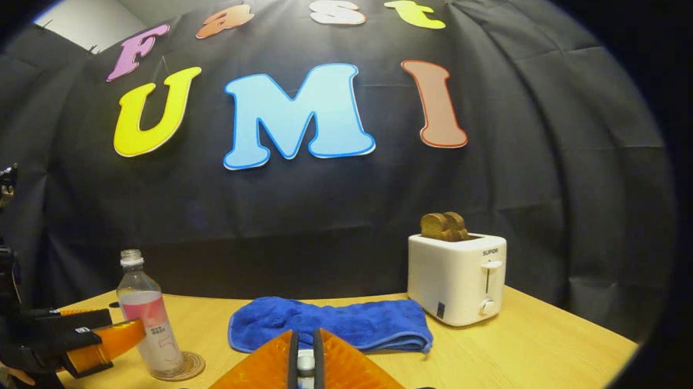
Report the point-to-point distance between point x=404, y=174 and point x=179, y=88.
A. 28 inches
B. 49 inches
A.

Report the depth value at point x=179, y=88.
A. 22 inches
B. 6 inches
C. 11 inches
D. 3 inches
A.

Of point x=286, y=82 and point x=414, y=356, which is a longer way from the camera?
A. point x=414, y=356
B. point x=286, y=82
B.

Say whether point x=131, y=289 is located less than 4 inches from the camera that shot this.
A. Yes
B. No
B.

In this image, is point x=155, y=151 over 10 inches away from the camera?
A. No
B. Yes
B.

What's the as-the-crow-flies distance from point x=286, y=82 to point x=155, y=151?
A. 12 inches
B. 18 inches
B.

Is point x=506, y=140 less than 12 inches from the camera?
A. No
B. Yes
A.

